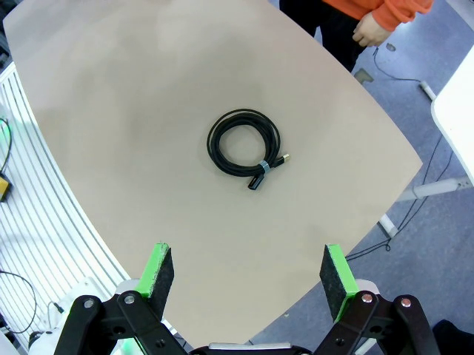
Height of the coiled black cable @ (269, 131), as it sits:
0.025 metres
